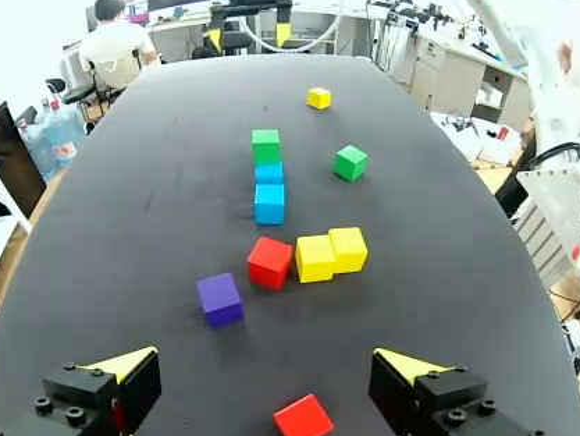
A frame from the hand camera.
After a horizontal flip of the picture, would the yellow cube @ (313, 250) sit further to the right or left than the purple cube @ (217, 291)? left
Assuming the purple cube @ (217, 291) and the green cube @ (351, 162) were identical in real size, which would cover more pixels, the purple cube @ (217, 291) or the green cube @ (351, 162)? the purple cube
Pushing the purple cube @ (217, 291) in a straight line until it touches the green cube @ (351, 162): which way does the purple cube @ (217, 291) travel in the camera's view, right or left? right
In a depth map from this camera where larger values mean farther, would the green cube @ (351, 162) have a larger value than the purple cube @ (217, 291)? yes
